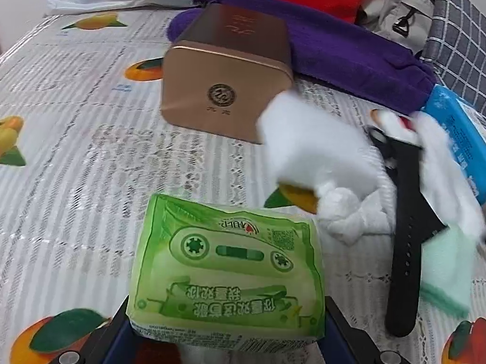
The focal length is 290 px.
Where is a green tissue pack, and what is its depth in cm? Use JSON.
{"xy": [229, 266], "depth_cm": 10.1}
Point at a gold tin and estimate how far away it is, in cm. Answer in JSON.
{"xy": [225, 82], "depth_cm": 16.4}
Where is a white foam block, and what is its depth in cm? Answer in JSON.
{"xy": [310, 144], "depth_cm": 15.7}
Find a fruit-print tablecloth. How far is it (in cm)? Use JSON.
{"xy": [45, 205], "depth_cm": 14.5}
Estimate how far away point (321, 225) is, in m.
0.172
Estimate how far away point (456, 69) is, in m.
0.341
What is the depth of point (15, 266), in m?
0.123
